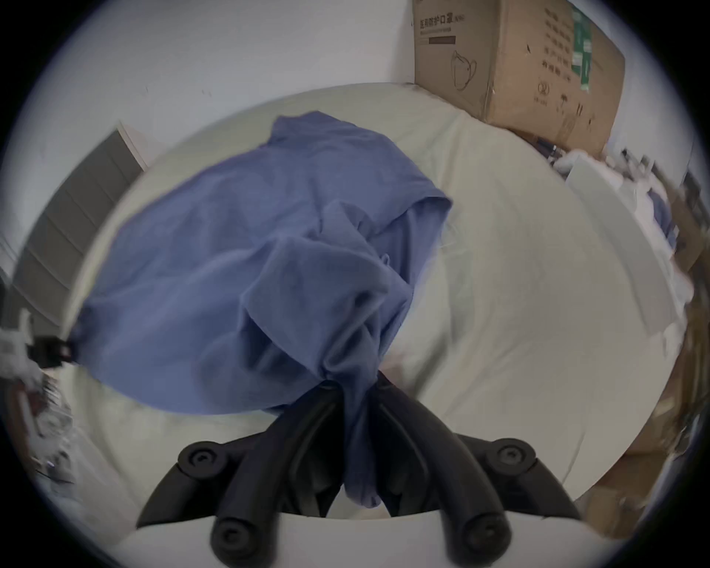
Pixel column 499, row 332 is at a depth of 4.5 in.
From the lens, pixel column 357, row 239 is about 5.1 in away.
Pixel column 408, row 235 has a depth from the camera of 5.8 in.
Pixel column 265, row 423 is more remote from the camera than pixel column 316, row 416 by 1.3 in.
